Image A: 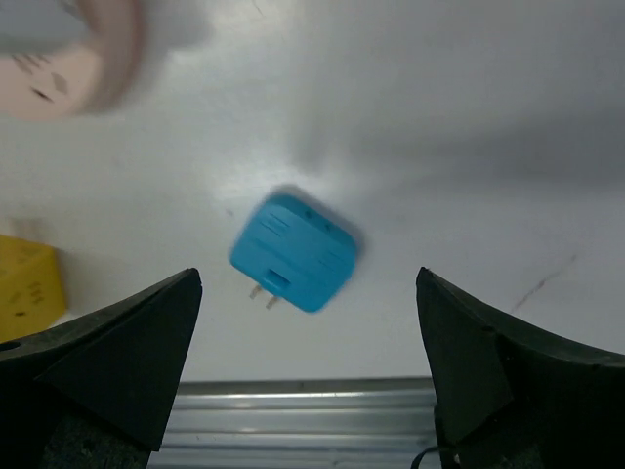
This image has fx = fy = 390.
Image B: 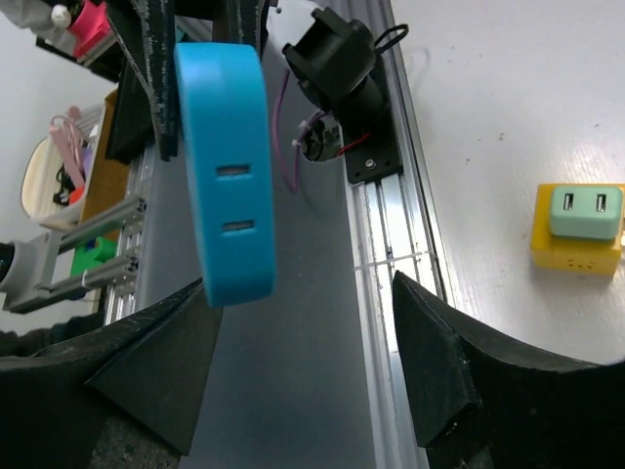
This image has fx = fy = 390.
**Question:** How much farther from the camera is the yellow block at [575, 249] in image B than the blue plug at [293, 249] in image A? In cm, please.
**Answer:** 7.6

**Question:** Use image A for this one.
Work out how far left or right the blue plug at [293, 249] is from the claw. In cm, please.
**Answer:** 1.0 to the left

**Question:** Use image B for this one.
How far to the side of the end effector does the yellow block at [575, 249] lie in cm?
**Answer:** 19.7 to the right

